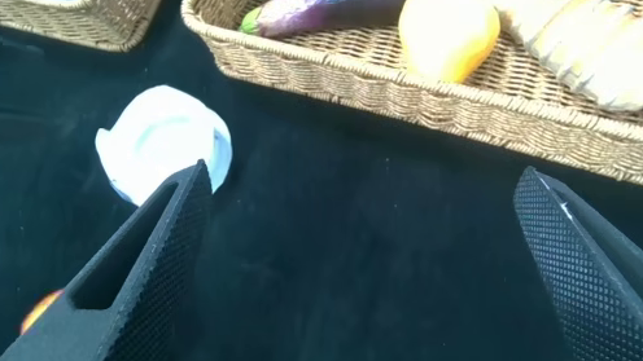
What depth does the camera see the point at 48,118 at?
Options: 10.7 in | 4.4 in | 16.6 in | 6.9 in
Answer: 16.6 in
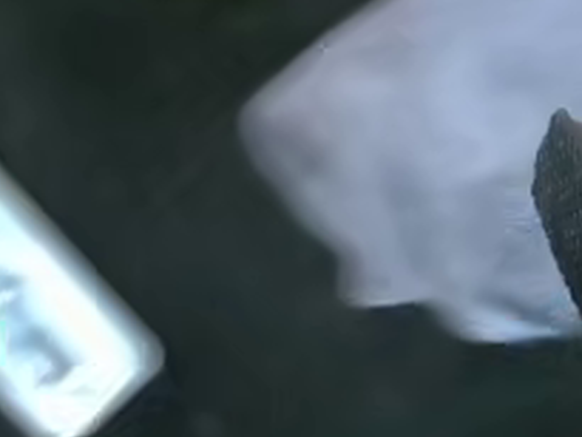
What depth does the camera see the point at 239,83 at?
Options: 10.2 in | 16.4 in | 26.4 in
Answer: 10.2 in
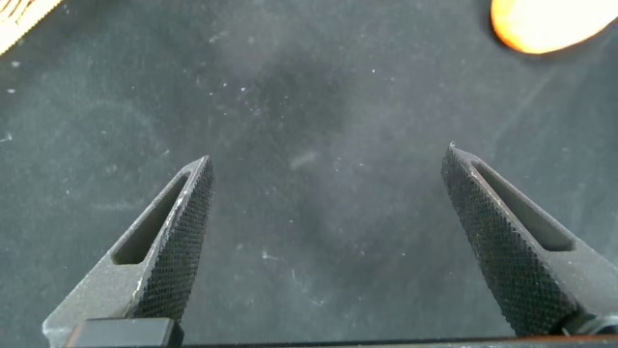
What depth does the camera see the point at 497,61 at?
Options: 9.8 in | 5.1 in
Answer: 9.8 in
